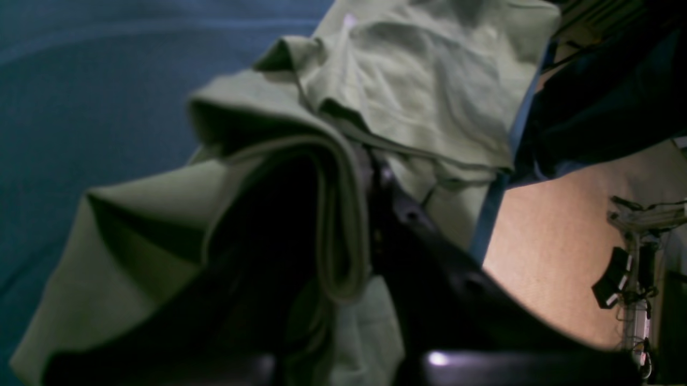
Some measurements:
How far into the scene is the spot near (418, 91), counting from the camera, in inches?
~7.6 inches
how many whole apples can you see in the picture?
there are no apples in view.
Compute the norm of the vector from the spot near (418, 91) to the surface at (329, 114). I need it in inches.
~2.8 inches
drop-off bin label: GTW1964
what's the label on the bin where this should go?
GTW1964
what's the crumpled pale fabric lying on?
a dark blue surface
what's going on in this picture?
a close-up from a gripper camera shows dark jaws over a crumpled pale grey-green cloth on a dark blue surface, with a tan floor off to the right.
